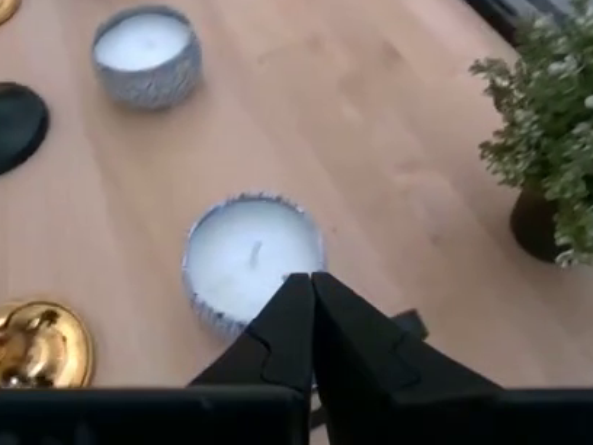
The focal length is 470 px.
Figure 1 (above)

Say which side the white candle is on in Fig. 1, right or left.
Left
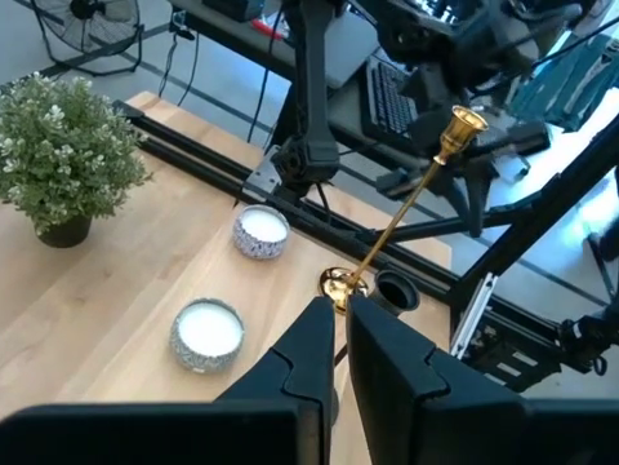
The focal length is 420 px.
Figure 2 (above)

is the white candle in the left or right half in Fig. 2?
Left
